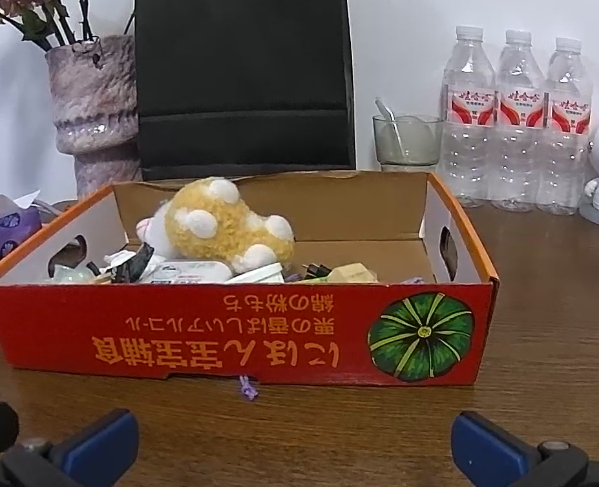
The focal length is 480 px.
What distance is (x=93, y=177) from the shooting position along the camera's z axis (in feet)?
1.987

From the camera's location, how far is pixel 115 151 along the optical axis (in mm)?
599

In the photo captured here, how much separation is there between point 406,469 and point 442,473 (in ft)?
0.060

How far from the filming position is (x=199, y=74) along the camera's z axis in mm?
526

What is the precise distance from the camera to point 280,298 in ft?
0.825

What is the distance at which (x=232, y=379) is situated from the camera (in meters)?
0.286

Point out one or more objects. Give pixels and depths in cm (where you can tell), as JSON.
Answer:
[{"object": "tiny purple scrap", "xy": [245, 389], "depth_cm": 27.2}, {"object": "red cardboard box", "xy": [229, 335], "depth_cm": 26.5}, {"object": "glass", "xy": [406, 141]}]

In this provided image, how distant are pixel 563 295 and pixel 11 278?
43.9 centimetres

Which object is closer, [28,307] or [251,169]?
[28,307]

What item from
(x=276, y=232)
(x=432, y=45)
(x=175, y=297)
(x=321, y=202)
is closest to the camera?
(x=175, y=297)

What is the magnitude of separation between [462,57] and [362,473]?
0.493 m

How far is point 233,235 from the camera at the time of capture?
348 millimetres

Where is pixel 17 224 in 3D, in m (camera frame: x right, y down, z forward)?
(-0.271, -0.025, 0.409)

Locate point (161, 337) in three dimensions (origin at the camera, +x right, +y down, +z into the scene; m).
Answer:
(-0.081, 0.054, 0.271)

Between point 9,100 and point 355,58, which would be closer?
point 355,58

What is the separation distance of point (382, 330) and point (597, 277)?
27.2 cm

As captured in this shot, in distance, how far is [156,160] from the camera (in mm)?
568

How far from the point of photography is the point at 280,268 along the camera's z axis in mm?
331
